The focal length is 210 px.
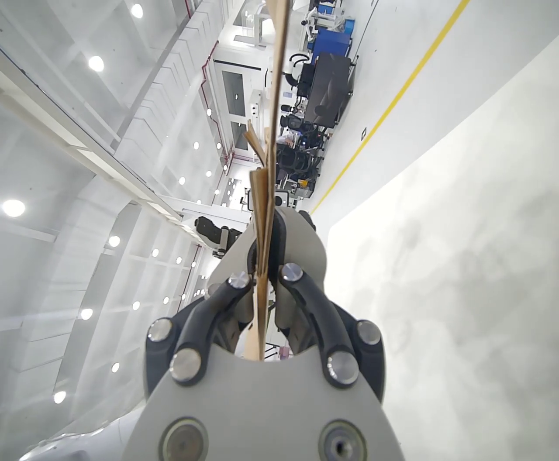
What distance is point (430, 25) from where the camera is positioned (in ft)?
4.040

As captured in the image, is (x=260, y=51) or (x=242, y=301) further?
(x=260, y=51)

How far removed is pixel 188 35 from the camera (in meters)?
4.663

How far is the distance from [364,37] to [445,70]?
2.557 metres

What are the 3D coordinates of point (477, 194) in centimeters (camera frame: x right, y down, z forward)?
(23.2, -3.2, 21.4)

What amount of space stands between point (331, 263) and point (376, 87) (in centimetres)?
222.7

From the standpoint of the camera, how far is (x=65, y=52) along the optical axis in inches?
109.30

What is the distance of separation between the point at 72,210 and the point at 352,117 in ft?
15.953

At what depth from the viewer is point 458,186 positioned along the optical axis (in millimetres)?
241

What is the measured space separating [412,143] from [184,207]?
5.340 metres

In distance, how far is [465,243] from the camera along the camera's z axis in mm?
220

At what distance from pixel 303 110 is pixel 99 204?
4.213m

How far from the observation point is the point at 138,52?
4039mm

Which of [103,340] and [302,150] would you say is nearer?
[302,150]

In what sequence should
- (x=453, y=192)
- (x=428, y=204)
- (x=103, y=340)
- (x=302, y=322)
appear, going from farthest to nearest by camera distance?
(x=103, y=340), (x=428, y=204), (x=453, y=192), (x=302, y=322)

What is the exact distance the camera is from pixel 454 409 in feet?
0.606

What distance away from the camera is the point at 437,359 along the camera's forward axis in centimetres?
22.3

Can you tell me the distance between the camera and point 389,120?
5.345 feet

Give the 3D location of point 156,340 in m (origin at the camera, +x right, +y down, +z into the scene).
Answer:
(-0.037, 0.038, 0.066)

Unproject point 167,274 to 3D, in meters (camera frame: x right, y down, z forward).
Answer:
(-3.217, 1.595, 6.458)

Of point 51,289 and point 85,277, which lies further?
point 85,277

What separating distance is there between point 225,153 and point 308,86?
4.774 m

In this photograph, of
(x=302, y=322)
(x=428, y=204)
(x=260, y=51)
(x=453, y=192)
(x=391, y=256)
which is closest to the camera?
(x=302, y=322)
